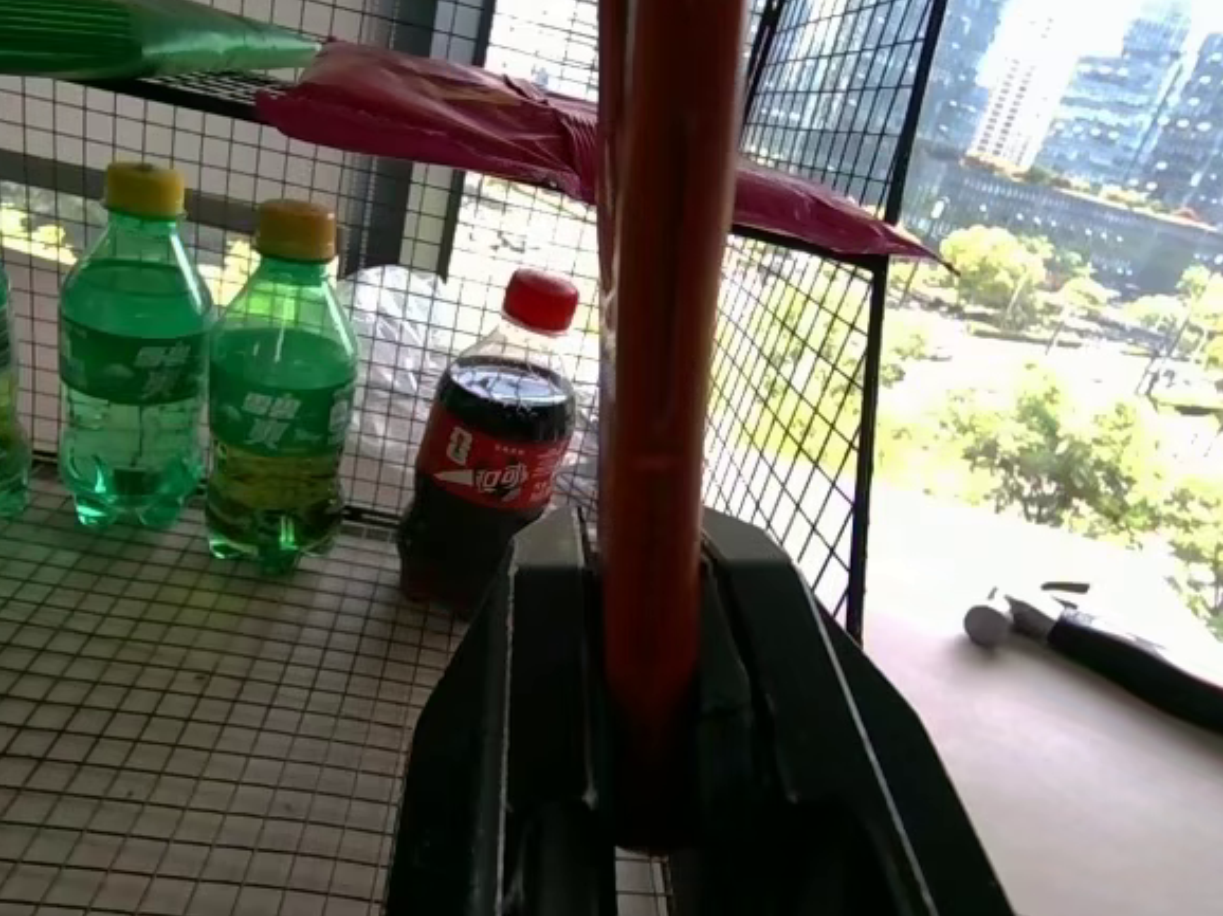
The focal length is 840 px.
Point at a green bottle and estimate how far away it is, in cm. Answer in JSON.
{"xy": [282, 345], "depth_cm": 32.7}
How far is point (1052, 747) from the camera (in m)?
0.417
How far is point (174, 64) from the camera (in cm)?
18.6
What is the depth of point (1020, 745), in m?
0.413
